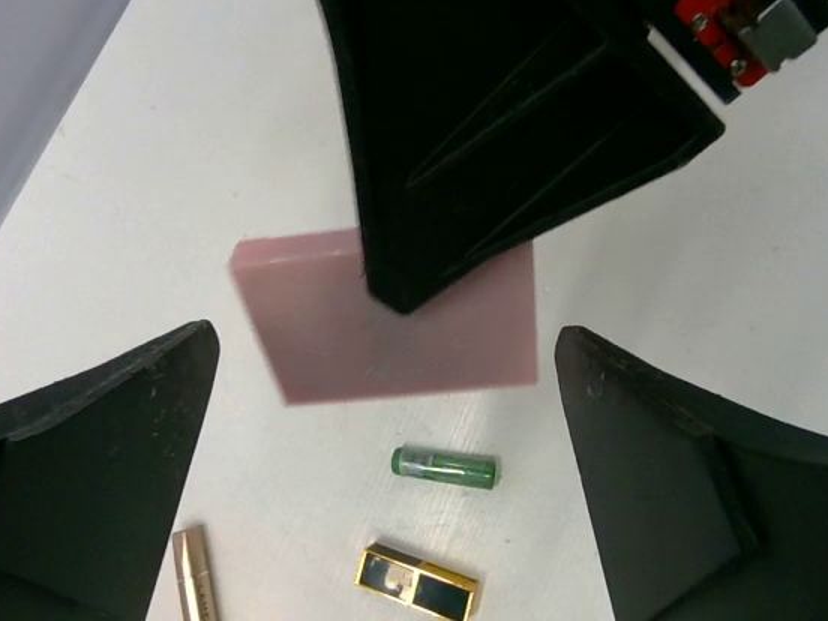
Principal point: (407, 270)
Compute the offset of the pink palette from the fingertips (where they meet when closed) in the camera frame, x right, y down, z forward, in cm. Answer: [-1.3, 0.2, 0.2]
